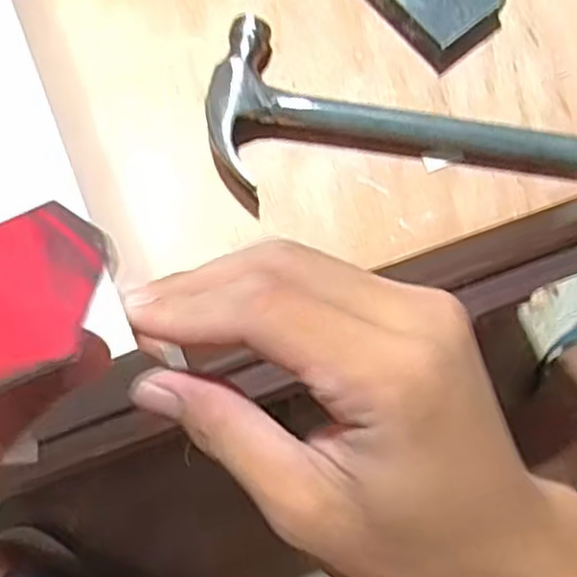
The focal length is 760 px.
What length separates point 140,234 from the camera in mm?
427

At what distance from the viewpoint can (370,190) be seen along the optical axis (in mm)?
422

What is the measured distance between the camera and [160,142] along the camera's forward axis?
17.15 inches

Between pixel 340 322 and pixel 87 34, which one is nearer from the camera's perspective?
pixel 340 322

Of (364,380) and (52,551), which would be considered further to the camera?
(52,551)

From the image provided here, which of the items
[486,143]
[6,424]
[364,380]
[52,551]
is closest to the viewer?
[6,424]

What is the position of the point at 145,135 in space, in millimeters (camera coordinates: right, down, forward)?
(-84, -89, 437)

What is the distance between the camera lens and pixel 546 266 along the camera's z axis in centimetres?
65.1

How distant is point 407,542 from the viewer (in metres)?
0.217

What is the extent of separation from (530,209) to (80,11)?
0.958ft

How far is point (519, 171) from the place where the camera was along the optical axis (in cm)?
42.4

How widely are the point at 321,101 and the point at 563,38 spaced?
0.502 feet

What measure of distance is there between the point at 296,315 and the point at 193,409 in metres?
0.047

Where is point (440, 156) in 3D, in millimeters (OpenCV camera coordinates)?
(86, -75, 428)

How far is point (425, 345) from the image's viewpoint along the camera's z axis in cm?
21.1

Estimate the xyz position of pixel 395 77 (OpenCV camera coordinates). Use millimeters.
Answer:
(63, -125, 443)

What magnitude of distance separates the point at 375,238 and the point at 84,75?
0.198 metres

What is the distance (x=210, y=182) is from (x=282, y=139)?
0.158 ft

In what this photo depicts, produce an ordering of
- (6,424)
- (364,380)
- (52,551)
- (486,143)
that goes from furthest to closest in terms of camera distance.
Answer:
(52,551)
(486,143)
(364,380)
(6,424)

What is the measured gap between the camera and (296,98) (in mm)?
418

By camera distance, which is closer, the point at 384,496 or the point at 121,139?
the point at 384,496

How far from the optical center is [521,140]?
41.6 centimetres

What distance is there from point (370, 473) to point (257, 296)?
56 millimetres
